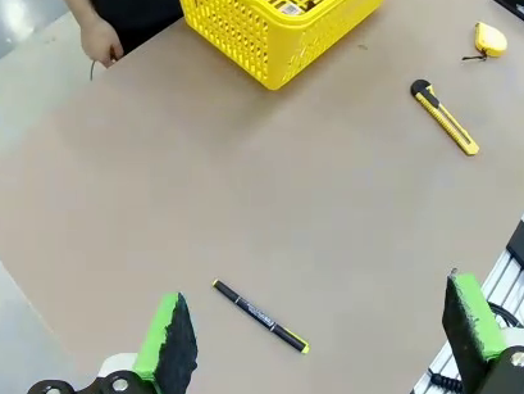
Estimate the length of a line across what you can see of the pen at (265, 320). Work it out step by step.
Real size: about 13.3 cm
Edge pixels: (214, 283), (308, 351)
Apparent size = sqrt((308 - 214)^2 + (351 - 283)^2) = 116 px
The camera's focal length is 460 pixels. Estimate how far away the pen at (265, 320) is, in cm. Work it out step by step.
Depth = focal length * real size / apparent size = 460 * 13.3 / 116 = 52.7 cm
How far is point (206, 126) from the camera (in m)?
0.62
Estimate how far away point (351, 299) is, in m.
0.54
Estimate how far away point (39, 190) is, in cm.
54.3
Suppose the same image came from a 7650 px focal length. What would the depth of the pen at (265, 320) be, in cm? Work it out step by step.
Depth = focal length * real size / apparent size = 7650 * 13.3 / 116 = 877.1 cm
